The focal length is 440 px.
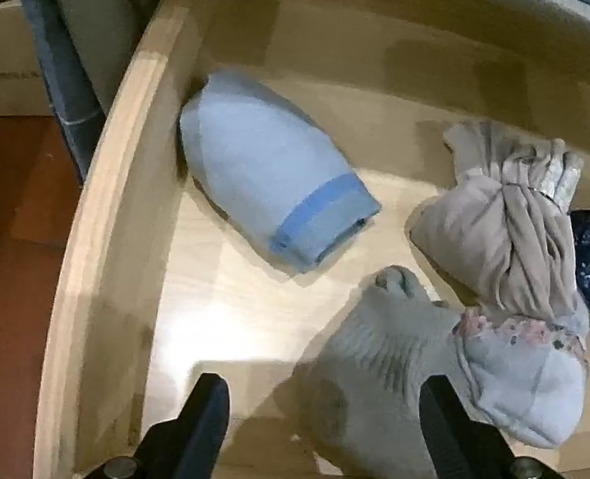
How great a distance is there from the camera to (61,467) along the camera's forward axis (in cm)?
11.3

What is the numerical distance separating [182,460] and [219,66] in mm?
225

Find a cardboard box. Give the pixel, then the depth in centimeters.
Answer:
[0, 56], 43.7 centimeters

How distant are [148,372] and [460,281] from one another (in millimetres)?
161

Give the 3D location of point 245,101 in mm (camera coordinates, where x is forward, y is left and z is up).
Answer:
(190, 23, 62)

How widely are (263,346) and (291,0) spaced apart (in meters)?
0.225

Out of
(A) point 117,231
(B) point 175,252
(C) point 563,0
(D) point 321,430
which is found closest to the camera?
(C) point 563,0

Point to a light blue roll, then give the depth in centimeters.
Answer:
(272,186), 18.0 centimeters

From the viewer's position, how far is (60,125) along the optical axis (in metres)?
0.224

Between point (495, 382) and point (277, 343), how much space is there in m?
0.103

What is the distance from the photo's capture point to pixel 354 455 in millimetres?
167

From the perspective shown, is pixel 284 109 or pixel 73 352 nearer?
pixel 73 352

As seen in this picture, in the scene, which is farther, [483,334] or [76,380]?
[483,334]

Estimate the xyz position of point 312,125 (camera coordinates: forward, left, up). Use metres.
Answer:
(0.203, -0.008, 0.054)

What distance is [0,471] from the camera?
428 mm

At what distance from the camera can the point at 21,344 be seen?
485 millimetres

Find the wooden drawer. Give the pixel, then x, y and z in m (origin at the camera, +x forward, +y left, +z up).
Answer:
(101, 272), at (0.138, 0.065, -0.010)

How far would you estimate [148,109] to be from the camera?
0.158 metres

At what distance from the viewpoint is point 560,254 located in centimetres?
17.8

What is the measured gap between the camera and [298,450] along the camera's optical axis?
19.2cm
